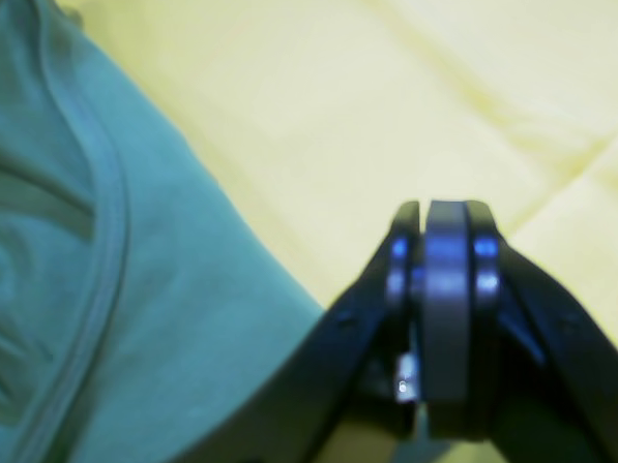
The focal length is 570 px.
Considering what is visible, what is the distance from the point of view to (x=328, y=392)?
0.232 ft

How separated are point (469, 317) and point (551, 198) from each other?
7.01 inches

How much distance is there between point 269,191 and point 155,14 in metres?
0.10

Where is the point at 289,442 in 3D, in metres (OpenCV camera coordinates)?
(-0.002, 0.023, 0.063)

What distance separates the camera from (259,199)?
0.823 ft

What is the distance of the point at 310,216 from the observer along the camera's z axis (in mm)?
247

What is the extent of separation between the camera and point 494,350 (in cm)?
8.6

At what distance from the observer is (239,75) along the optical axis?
0.881 ft

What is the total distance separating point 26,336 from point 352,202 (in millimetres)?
124

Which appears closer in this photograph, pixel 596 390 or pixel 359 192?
pixel 596 390

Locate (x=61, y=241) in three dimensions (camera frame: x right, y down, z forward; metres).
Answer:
(-0.083, 0.004, 0.225)

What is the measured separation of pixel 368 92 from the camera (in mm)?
262

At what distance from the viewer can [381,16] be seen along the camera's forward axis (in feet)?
0.90

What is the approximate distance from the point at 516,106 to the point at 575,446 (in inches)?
8.69

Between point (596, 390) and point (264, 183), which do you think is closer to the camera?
point (596, 390)

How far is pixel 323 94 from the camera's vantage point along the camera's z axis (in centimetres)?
26.3

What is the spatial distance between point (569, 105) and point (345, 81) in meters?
0.11

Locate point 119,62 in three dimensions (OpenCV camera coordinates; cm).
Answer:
(-7.7, -7.1, 27.4)

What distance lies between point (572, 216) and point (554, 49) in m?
0.09

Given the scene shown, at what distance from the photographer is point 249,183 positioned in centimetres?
25.3
